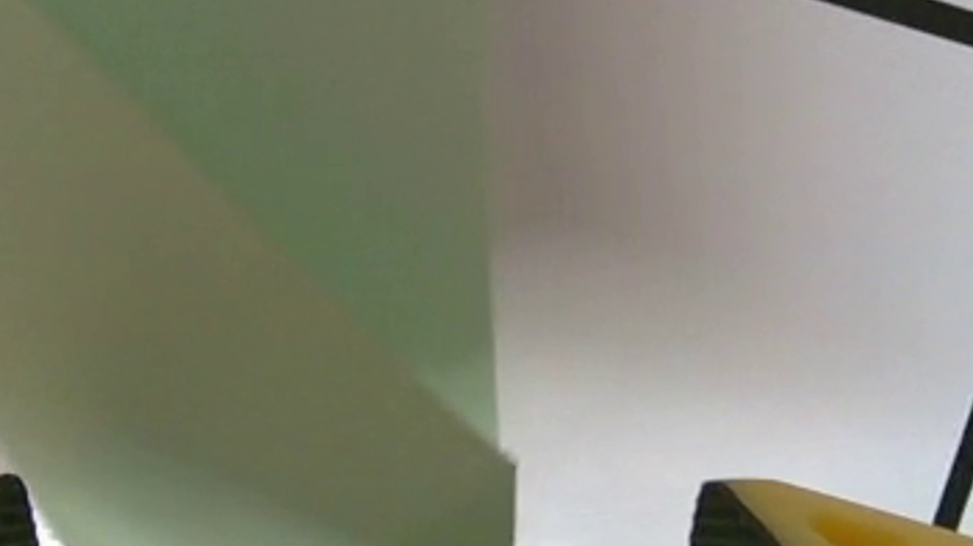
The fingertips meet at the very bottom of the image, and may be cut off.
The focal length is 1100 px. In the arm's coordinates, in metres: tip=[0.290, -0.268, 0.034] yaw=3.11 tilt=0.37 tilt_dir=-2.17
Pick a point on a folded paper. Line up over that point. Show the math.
Folded paper: at (189, 178)
Spot straight below the gripper: (334, 461)
Offset right in the image ~ -0.013 m
Offset up in the image ~ 0.026 m
Image right, in the arm's axes = (cos(yaw), sin(yaw)) = (cos(3.11), sin(3.11)) = (-1.000, 0.032)
Image up, in the arm's axes = (-sin(yaw), cos(yaw)) = (-0.032, -1.000)
Move = offset right * image right + offset up * image up = -0.013 * (-1.000, 0.032) + 0.026 * (-0.032, -1.000) = (0.012, -0.026) m
New position = tip + move = (0.290, -0.268) + (0.012, -0.026) = (0.302, -0.294) m
Length of the move = sqrt(0.012**2 + (-0.026)**2) = 0.029 m
Lined up already (within 0.02 m)? 0.029 >= 0.02, so no
